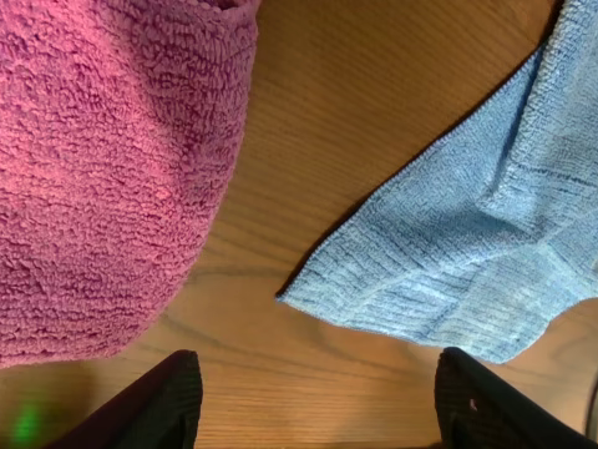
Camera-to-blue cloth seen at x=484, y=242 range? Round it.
29 centimeters.
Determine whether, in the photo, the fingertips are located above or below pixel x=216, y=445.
Above.
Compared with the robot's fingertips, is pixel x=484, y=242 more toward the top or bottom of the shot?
Top.
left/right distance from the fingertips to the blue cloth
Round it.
Right by 13 centimeters.
